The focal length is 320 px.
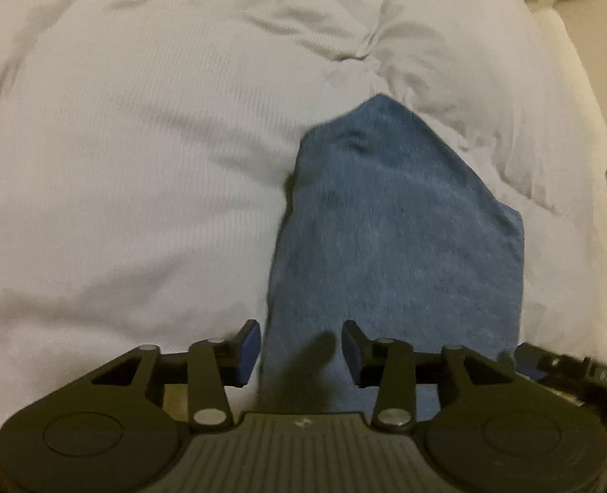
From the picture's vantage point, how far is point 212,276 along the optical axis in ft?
0.528

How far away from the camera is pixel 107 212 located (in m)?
0.134

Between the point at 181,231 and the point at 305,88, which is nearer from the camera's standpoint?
the point at 181,231

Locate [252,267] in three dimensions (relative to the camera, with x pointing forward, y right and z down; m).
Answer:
(0.172, -0.028, 0.012)

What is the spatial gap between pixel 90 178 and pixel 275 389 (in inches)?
6.03

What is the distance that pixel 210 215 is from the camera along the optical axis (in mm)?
162

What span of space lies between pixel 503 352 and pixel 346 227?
0.204 metres

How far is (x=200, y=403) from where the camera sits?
0.213 ft

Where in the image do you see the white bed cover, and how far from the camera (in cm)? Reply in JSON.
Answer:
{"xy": [131, 159], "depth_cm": 14.2}

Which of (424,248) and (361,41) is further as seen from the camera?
(361,41)

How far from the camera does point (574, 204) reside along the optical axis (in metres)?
0.517

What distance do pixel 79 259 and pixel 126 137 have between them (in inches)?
2.69

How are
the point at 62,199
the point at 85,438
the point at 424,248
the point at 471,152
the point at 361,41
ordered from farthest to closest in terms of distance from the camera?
the point at 471,152 > the point at 361,41 > the point at 424,248 > the point at 62,199 > the point at 85,438

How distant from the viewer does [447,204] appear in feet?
0.707

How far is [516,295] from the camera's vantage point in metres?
0.244

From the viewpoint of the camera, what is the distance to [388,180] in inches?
7.90

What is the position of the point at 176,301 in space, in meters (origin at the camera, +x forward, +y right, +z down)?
(0.151, -0.065, 0.028)

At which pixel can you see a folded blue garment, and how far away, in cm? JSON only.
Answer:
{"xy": [397, 244], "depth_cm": 20.2}

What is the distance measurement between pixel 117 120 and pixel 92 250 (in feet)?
0.237
